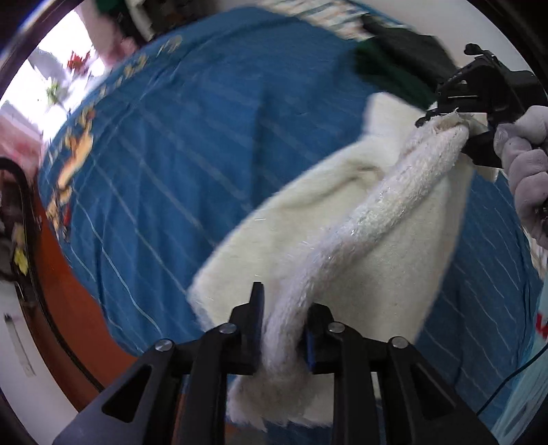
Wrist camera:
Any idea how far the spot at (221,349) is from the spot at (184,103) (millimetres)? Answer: 364
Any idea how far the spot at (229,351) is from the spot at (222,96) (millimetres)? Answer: 357
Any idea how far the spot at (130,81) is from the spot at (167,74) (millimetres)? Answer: 116
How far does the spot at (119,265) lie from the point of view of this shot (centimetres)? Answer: 21.4
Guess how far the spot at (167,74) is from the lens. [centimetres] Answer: 30.4
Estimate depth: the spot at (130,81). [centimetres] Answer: 30.7
